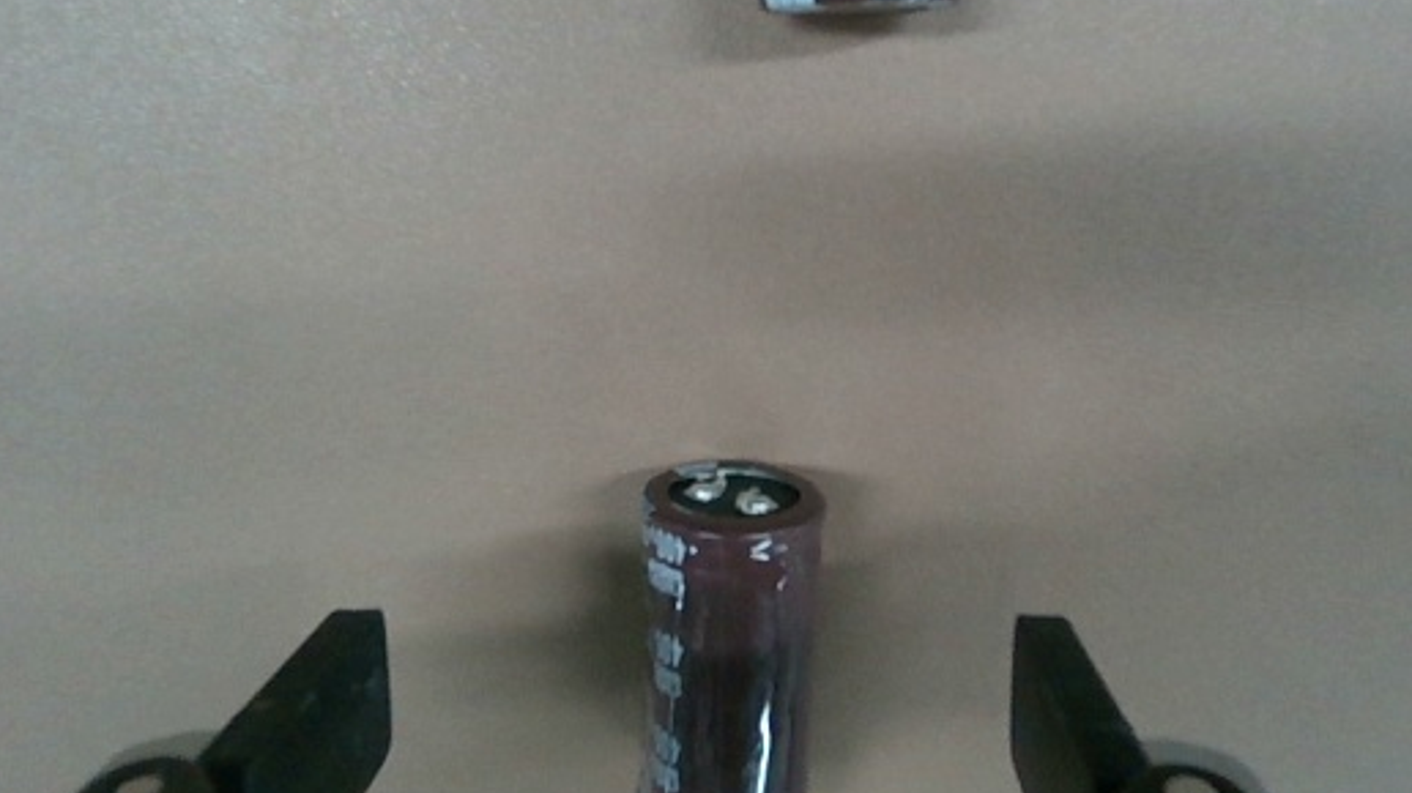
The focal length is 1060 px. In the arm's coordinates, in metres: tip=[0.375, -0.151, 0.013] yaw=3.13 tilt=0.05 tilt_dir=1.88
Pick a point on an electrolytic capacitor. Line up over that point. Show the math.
Electrolytic capacitor: at (726, 674)
Where the gripper would land: (700, 675)
Offset right in the picture ≈ 0.004 m
Offset up in the picture ≈ 0.001 m
Picture right, in the arm's axes = (cos(yaw), sin(yaw)) = (cos(3.13), sin(3.13)) = (-1.000, 0.012)
Picture up, in the arm's axes = (-sin(yaw), cos(yaw)) = (-0.012, -1.000)
Move = offset right · picture right + offset up · picture up = 0.004 · (-1.000, 0.012) + 0.001 · (-0.012, -1.000) = (-0.004, -0.001) m
Target = tip + move = (0.375, -0.151) + (-0.004, -0.001) = (0.371, -0.152) m
Length of the move = √((-0.004)² + (-0.001)²) = 0.004 m
Lined up before moving (within 0.02 m)? 0.004 < 0.02, so yes
